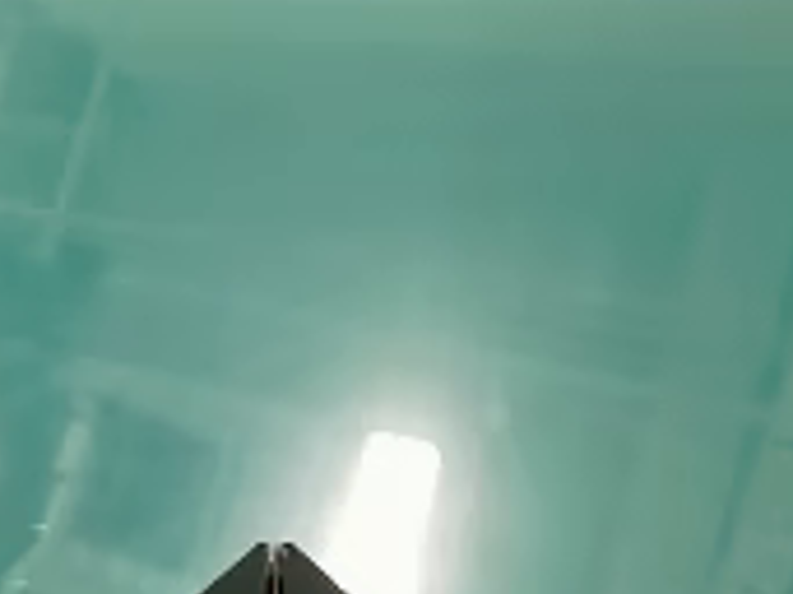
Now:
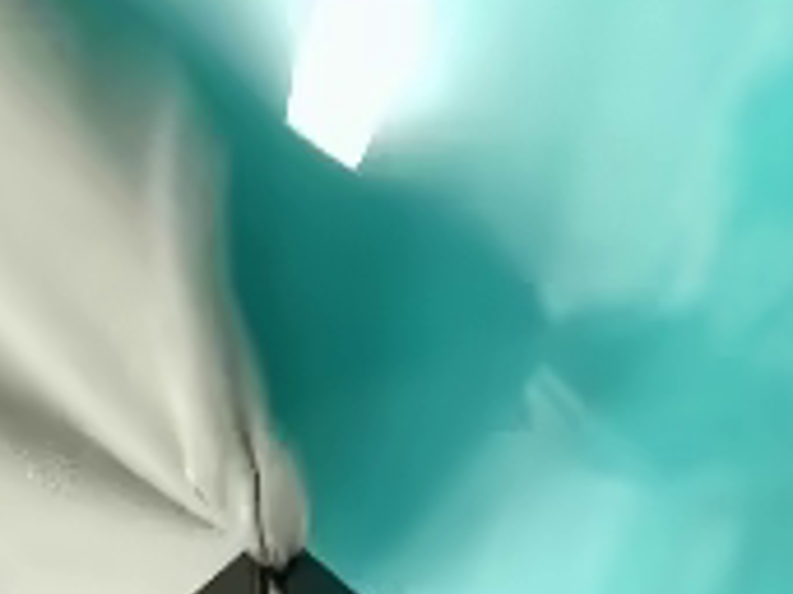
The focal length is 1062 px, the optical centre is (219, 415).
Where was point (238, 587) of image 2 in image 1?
on the gripper
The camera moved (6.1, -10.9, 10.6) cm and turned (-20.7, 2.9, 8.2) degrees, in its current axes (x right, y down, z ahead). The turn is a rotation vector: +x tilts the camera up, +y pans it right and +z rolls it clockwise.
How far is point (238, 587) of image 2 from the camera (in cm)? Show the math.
Same point in image 1: it moves with the camera, so can't triangulate
Depth ≈ 14.8 cm
